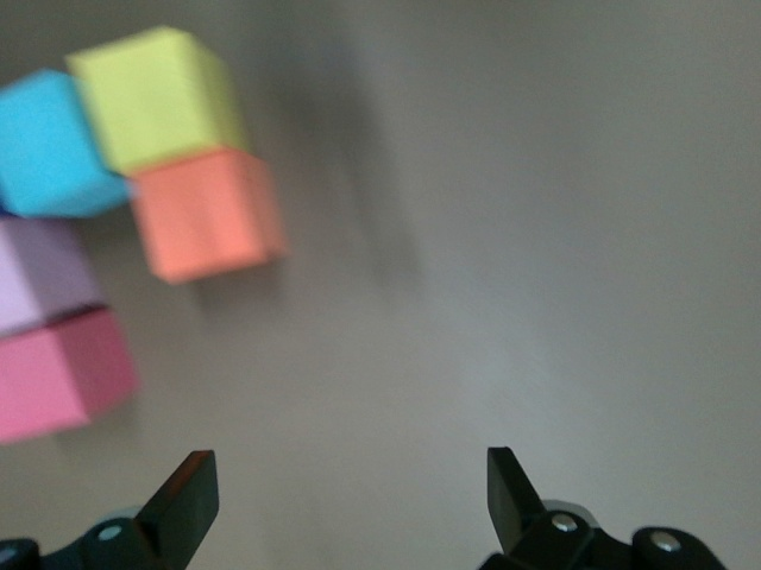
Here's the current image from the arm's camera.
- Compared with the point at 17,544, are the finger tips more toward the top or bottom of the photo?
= top
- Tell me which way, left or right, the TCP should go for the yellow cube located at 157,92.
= left
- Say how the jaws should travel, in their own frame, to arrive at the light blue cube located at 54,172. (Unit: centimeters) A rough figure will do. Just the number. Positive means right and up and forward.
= (-17, 11, 10)
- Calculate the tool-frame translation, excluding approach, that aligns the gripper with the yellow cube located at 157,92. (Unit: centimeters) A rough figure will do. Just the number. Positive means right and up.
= (-11, 15)
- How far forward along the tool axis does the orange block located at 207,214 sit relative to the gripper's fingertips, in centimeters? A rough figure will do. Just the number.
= 11
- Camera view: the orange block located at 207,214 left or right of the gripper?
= left
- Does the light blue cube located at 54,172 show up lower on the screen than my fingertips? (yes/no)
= no
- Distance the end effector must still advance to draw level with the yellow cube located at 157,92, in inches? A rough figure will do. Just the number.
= 4
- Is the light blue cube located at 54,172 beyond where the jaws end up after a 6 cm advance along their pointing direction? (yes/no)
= yes
